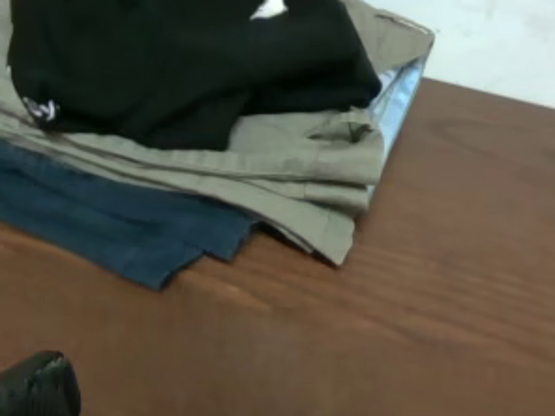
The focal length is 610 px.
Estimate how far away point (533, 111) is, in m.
0.603
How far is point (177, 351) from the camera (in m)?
0.284
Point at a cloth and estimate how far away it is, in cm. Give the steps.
Pixel: (145, 59)
Endpoints: (12, 40), (359, 40)
Span in the image = 359 - 12 = 347 px
Actual span ≈ 20.0 cm
Depth = focal length * actual span / span in the image = 610 * 20.0 / 347 = 35.2 cm
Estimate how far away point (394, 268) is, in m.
0.367
